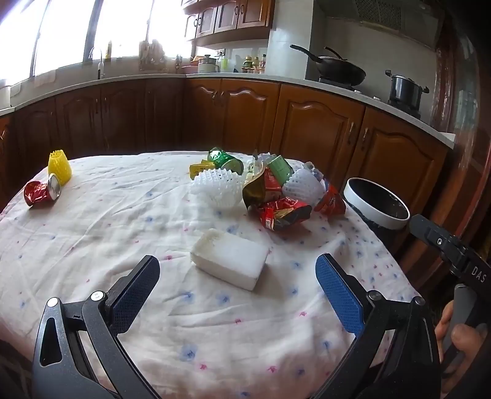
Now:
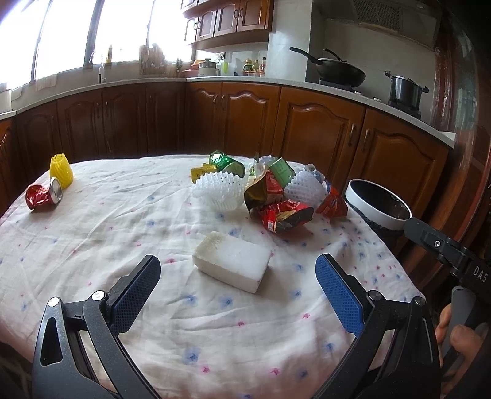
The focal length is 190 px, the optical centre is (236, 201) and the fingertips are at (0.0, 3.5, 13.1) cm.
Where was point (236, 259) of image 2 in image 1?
[233, 256]
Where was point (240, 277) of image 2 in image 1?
[237, 275]
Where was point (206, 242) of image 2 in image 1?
[204, 239]
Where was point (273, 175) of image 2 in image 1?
[271, 172]
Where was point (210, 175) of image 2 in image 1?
[209, 172]
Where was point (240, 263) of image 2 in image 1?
[237, 260]
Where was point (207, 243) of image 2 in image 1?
[205, 241]
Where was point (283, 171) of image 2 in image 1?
[282, 169]
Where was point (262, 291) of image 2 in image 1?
[259, 288]
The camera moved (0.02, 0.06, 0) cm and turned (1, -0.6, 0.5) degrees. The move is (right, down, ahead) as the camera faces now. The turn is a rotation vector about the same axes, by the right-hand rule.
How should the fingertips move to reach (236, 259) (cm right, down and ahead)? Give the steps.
Same point in image 1: (233, 256)
Lens distortion: small
With the camera's turn undone = (233, 256) rotated by (-1, 0.6, -0.5) degrees = (235, 260)
Disparity in x = 235 - 236 = -1 px, too small to triangulate
Depth ~ 19.5 cm
Right of the camera = (x - centre x) * depth / focal length = (236 - 236) * 19.5 / 190 = 0.0 cm
Down from the camera = (y - centre y) * depth / focal length = (259 - 201) * 19.5 / 190 = 6.0 cm
Offset = (right, down, depth) - fingertips = (0.0, 6.0, 19.5) - (0.0, 3.5, 13.1) = (0.0, 2.5, 6.4) cm
Is that point where the fingertips would close? no
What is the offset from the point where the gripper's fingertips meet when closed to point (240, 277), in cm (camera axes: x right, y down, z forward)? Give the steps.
Same point in image 1: (237, 275)
Lens distortion: small
With the camera's turn undone = (237, 275) rotated by (-1, 0.6, -0.5) degrees = (240, 279)
Disparity in y = 279 - 277 = 2 px, too small to triangulate
Depth ~ 18.2 cm
Right of the camera ~ 0.4 cm
Down from the camera ~ 7.7 cm
Offset = (right, down, depth) - fingertips = (0.4, 7.7, 18.2) - (0.0, 3.5, 13.1) = (0.4, 4.2, 5.1) cm
Is that point where the fingertips would close? no
